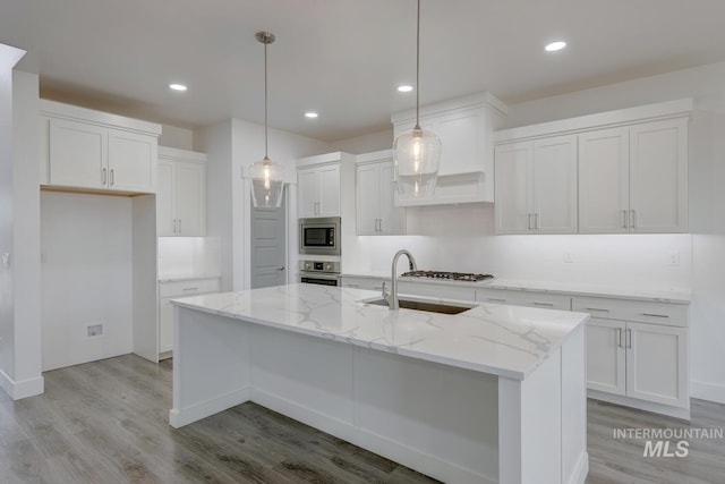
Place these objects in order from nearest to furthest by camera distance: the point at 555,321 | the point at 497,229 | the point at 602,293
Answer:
1. the point at 555,321
2. the point at 602,293
3. the point at 497,229

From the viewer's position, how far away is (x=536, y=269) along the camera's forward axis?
13.4 ft

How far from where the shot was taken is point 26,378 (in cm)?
338

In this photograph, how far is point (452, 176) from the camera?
406 cm

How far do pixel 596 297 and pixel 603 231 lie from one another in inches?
23.6

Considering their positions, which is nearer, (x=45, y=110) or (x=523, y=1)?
(x=523, y=1)

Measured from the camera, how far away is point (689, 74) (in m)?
3.35

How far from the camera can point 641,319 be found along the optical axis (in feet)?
10.1

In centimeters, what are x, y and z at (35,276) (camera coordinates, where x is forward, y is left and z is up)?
(342, 274, -29)

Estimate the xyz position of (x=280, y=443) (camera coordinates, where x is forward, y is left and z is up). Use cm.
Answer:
(265, 53, -131)

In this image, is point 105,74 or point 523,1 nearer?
point 523,1

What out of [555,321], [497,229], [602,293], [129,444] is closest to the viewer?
[555,321]

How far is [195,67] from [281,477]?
3.06 m

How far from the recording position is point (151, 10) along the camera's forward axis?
2.49 metres

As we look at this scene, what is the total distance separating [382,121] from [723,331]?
379 centimetres

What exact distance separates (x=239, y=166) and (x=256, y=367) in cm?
247

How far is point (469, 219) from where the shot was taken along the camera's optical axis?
449 centimetres

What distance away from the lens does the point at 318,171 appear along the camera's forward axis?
5.22m

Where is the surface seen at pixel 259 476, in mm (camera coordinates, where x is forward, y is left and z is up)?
(2307, 580, -1327)

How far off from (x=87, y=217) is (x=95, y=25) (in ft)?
7.71

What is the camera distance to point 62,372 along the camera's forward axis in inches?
157

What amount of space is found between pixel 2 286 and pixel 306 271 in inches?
119

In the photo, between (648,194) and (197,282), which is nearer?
(648,194)
